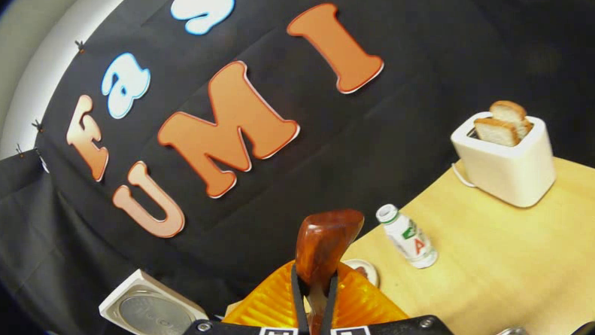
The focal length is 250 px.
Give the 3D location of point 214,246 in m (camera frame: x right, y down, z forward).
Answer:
(-0.309, 0.332, 0.812)

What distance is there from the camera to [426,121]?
2.190 feet

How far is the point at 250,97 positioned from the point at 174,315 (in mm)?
682

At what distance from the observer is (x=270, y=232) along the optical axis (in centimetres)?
78.3

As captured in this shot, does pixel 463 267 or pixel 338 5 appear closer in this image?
pixel 463 267

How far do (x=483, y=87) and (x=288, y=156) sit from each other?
0.732m

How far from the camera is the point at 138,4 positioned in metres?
0.556

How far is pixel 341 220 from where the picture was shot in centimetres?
10.9

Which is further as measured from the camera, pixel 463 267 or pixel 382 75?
pixel 382 75

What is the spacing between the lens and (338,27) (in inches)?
23.25

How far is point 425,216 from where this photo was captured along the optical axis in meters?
0.569

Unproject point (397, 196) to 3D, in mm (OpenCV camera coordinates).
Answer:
(326, 113, 741)

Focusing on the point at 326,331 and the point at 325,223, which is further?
the point at 325,223

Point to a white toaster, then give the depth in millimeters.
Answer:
[505,162], 298 millimeters

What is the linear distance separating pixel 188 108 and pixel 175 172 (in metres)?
0.238

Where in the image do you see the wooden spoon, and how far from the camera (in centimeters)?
(324, 241), 10.6 centimeters

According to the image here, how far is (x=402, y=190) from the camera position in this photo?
735mm

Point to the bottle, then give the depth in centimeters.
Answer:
(407, 237), 39.6 centimeters

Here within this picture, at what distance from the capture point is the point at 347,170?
718 mm

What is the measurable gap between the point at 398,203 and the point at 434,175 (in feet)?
0.543
